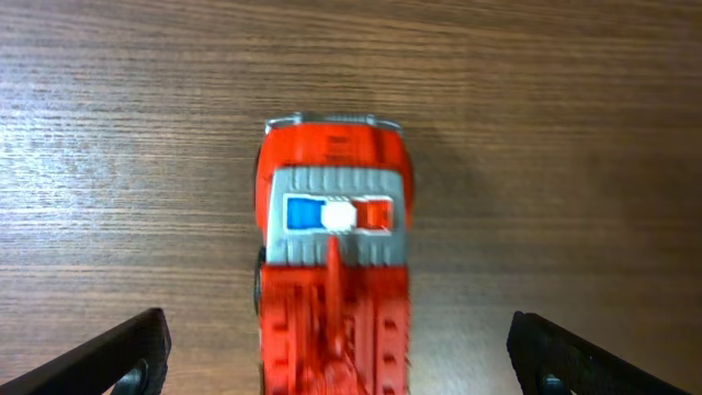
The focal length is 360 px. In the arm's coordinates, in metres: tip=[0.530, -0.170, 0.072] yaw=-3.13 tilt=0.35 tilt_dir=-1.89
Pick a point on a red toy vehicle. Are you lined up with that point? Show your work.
Red toy vehicle: pixel (335, 182)
Where the gripper would land: (345, 320)
Gap right in the image ≈ -0.003 m
Gap up in the image ≈ 0.038 m
Image right, in the arm's axes = (cos(yaw), sin(yaw)) = (cos(-3.13), sin(-3.13)) = (-1.000, -0.012)
Image up, in the arm's axes = (-sin(yaw), cos(yaw)) = (0.012, -1.000)
Move = gap right · image right + gap up · image up = -0.003 · (-1.000, -0.012) + 0.038 · (0.012, -1.000) = (0.003, -0.038) m
Target = tip + move = (0.530, -0.170) + (0.003, -0.038) = (0.533, -0.208) m
Distance to move = √(0.003² + (-0.038)²) = 0.038 m
Lined up (within 0.02 m)? 0.038 ≥ 0.02, so no
